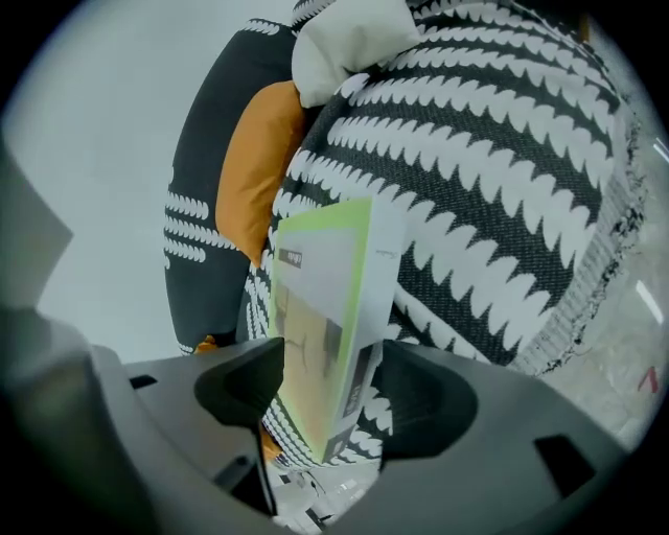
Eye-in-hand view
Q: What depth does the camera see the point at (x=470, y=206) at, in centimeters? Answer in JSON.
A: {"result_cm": 8.3}
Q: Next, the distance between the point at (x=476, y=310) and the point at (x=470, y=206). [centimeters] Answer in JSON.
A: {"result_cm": 6.9}
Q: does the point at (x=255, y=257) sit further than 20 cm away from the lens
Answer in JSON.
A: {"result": true}
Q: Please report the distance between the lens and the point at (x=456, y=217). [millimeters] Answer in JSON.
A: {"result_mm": 90}
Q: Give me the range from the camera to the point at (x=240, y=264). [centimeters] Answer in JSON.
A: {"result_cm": 45.4}
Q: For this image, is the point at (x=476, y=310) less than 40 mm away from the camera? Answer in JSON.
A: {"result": false}
